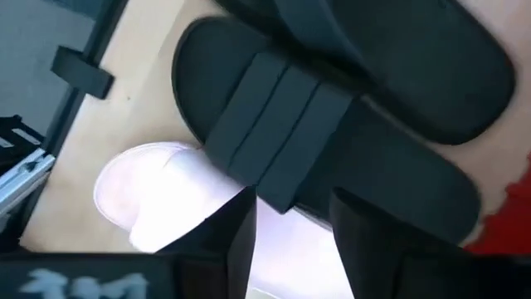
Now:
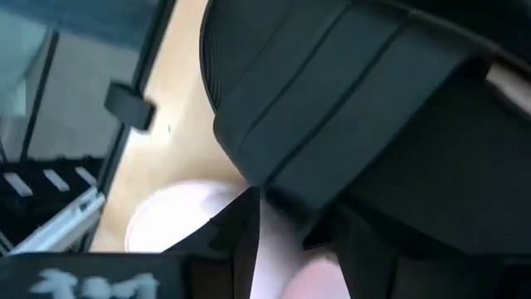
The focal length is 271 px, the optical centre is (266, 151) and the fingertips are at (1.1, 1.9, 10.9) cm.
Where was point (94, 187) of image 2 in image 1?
[40, 147]
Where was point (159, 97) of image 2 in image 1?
[117, 69]
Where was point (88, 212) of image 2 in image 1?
[37, 173]
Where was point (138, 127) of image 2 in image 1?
[94, 94]
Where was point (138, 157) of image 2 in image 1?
[94, 122]
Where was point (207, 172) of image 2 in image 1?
[165, 135]
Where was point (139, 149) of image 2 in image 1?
[96, 114]
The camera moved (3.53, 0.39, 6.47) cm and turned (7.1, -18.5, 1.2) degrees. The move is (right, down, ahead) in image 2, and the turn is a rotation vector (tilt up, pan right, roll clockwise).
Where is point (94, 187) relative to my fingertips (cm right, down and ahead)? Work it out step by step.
Match in image 1: (40, 147)
Lens distortion: small
Without the rotation = (40, 147) rotated by (-7.1, 18.5, -1.2) degrees = (160, 182)
Parallax in x = 160 - 94 = 66 px
Pixels from centre = 160 - 266 = -106 px
Depth = (focal length * move right - pixels from centre * move ahead) / parallax = (271 * 3.53 - (-106) * 6.47) / 66 = (956.63 - (-685.82)) / 66 = 1642.45 / 66 = 24.9 cm
Right of the camera: about -16.1 cm
Down from the camera: about 3.4 cm
From the fingertips = (right, down, depth) - fingertips = (-16.1, 3.4, 24.9) - (1.1, 1.9, 10.9) = (-17.2, 1.5, 14.0) cm
Between the fingers? no
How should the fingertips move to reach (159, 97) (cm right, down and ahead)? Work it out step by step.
Match in image 1: (117, 69)
Lens distortion: small
Without the rotation = (117, 69) rotated by (-7.1, 18.5, -1.2) degrees = (218, 113)
Parallax in x = 218 - 159 = 59 px
Pixels from centre = 218 - 266 = -48 px
Depth = (focal length * move right - pixels from centre * move ahead) / parallax = (271 * 3.53 - (-48) * 6.47) / 59 = (956.63 - (-310.56)) / 59 = 1267.19 / 59 = 21.5 cm
Right of the camera = (x - centre x) * depth / focal length = (159 - 266) * 21.5 / 271 = -8.5 cm
Down from the camera = (y - centre y) * depth / focal length = (97 - 151) * 21.5 / 271 = -4.3 cm
From the fingertips = (right, down, depth) - fingertips = (-8.5, -4.3, 21.5) - (1.1, 1.9, 10.9) = (-9.6, -6.2, 10.6) cm
Between the fingers? no
